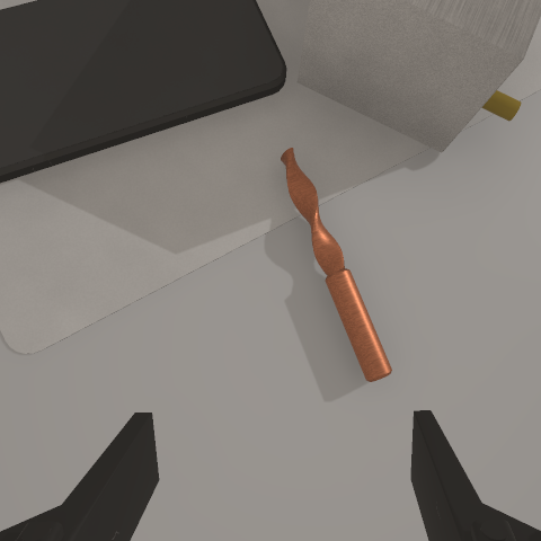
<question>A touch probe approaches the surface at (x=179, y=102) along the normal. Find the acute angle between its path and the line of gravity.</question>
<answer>0 degrees</answer>
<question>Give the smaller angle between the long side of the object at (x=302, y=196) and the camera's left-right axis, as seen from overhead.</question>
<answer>69 degrees</answer>
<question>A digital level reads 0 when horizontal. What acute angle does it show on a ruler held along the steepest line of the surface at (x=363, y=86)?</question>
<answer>90 degrees</answer>
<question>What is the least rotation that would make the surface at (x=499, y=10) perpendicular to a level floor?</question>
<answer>90 degrees</answer>
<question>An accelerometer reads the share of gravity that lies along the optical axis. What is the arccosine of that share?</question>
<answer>12 degrees</answer>
